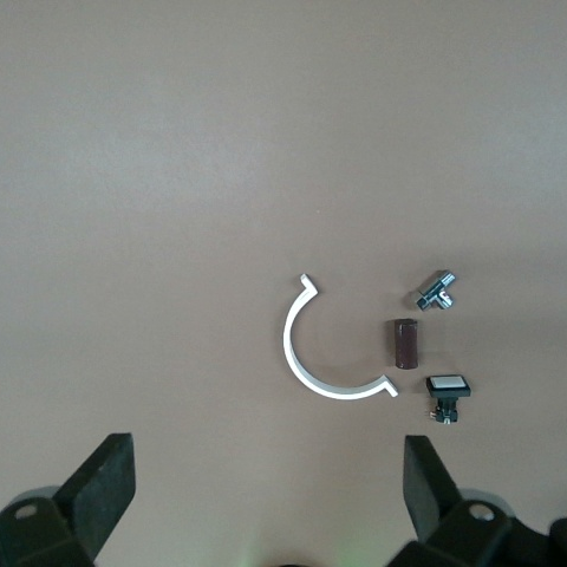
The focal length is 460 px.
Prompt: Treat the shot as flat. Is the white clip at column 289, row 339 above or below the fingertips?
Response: above

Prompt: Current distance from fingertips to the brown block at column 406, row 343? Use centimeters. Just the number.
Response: 44.4

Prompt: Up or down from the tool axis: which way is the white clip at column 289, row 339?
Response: down

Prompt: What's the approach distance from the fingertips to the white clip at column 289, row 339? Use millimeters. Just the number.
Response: 446

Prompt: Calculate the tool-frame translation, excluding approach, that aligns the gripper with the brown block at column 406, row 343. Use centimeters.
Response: right: 14.8, then down: 4.4

